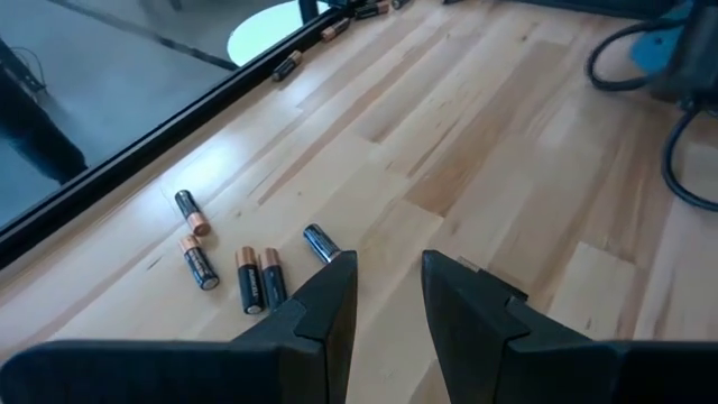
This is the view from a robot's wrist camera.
gripper lateral delta to the small battery at x=248, y=271: left: 88 mm
the copper-tipped battery at x=195, y=257 L-R distance from jaws: left: 131 mm
the copper-and-black cylindrical battery at x=191, y=211 side relative to gripper (left/right): left
end effector to the copper-and-black cylindrical battery at x=191, y=211 axial: 177 mm
gripper advance to level with the small battery at x=248, y=271: 123 mm
